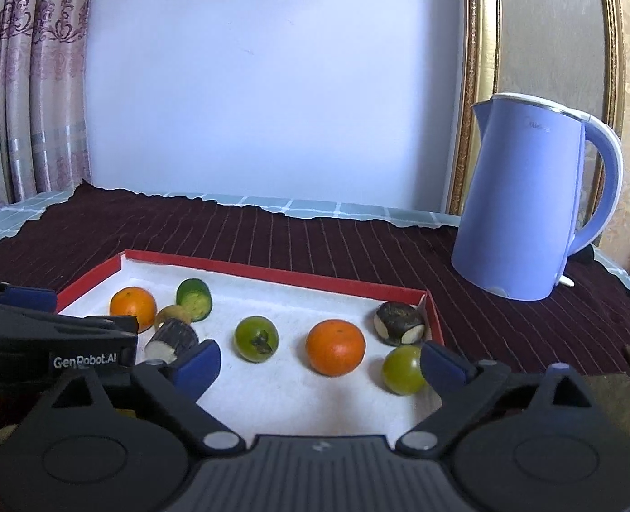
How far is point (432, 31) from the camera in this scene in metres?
0.621

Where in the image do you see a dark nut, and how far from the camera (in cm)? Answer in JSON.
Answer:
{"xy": [399, 322], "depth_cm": 25.3}

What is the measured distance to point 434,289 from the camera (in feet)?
1.154

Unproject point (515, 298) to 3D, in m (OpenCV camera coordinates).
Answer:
(0.229, 0.047, 0.334)

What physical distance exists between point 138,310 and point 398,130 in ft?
2.276

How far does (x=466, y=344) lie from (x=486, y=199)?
174 millimetres

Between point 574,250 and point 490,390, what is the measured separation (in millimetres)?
373

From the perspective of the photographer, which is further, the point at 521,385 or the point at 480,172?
the point at 480,172

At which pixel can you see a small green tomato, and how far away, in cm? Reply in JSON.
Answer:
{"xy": [403, 369], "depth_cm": 20.3}

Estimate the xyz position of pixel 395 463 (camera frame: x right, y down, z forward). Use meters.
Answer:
(0.014, 0.036, 0.050)

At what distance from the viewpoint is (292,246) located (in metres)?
0.428

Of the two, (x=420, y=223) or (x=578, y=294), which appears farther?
(x=420, y=223)

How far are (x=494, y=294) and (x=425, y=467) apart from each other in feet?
1.151

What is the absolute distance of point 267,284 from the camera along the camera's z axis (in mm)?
300

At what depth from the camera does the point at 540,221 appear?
0.307m

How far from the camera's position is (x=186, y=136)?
0.874 meters

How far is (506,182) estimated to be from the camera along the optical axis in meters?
0.318

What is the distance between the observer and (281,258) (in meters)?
0.398

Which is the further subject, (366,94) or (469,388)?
(366,94)
